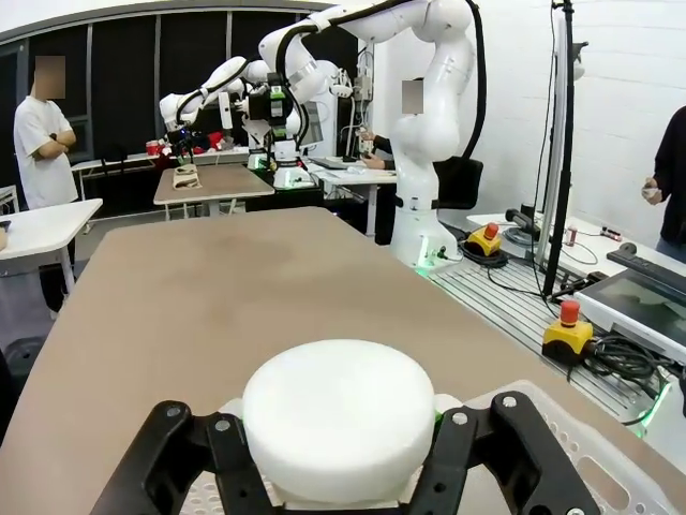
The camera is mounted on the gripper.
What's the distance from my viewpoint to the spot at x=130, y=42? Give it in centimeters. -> 339.8 cm
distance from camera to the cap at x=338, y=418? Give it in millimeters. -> 94 mm
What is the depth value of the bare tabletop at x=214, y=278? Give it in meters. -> 0.620 m
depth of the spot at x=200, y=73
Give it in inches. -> 153.7 in
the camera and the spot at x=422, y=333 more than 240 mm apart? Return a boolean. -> true
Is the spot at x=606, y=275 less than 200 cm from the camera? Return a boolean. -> true
